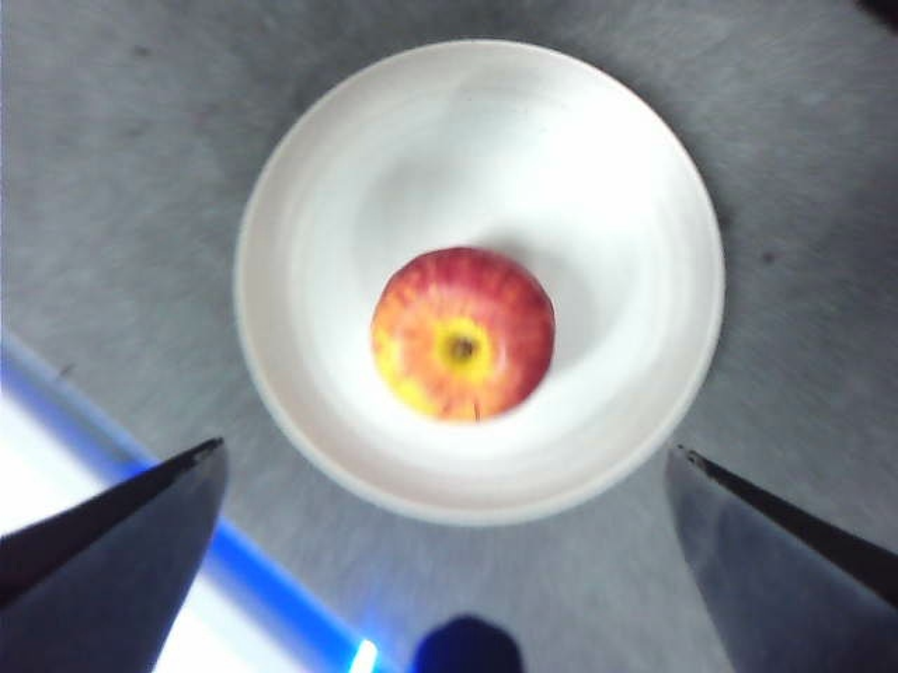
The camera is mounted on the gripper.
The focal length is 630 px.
> I'm trying to aim at the plate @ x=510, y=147 — tell me the sideways and up/down shift. Report lengths in centimetres.
2.3 centimeters right / 4.8 centimeters up
> What is the distance that the fingertips are from the apple, in centimetres?
roughly 9.3 centimeters
